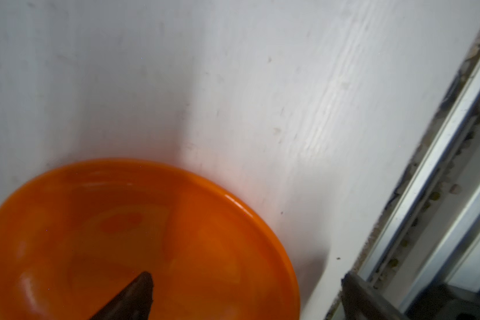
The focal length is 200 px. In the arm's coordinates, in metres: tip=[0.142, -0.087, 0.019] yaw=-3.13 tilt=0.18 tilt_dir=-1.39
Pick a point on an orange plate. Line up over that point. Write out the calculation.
Orange plate: at (102, 220)
Going straight down, the gripper lands at: (245, 273)
Error right in the image: about -0.068 m
Error up in the image: about 0.027 m
Image right, in the arm's axes = (cos(yaw), sin(yaw)) = (cos(-3.13), sin(-3.13)) = (-1.000, -0.012)
Image up, in the arm's axes = (-sin(yaw), cos(yaw)) = (0.012, -1.000)
Move = error right * image right + error up * image up = -0.068 * (-1.000, -0.012) + 0.027 * (0.012, -1.000) = (0.068, -0.026) m
Goal = tip + move = (0.142, -0.087) + (0.068, -0.026) = (0.210, -0.113) m
Length of the move = sqrt(0.068^2 + (-0.026)^2) = 0.073 m
Lined up before the move (within 0.02 m)? 0.073 >= 0.02, so no
